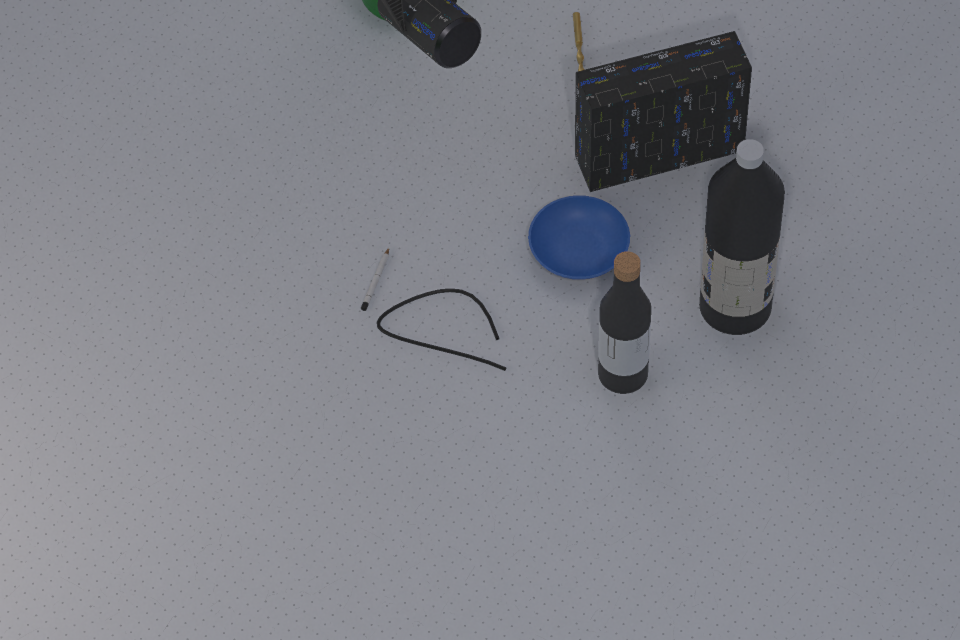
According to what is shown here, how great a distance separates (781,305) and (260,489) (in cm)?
67.0

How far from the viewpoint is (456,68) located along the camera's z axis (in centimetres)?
370.3

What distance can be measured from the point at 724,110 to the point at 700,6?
0.27 m

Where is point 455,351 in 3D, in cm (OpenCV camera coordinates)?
(-2.9, 3.8, 345.6)

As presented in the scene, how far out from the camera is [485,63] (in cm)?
370.7

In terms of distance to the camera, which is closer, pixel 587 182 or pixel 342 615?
pixel 342 615

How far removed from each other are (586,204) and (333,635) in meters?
0.65

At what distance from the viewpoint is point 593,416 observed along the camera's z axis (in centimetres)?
340.7

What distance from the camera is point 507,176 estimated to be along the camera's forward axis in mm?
3606

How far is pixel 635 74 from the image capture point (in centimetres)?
347.6

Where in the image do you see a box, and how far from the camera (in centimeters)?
(661, 110), 349.4 centimeters

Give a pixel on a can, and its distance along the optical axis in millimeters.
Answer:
[439, 30], 3246 millimeters

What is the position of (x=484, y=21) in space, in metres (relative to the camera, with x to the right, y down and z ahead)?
(0.006, -0.388, 3.745)

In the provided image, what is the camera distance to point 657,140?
3542 mm

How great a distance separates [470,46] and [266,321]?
0.45 meters

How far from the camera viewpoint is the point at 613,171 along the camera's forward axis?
356.7 cm

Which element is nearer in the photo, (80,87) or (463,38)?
(463,38)

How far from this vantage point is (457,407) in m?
3.42
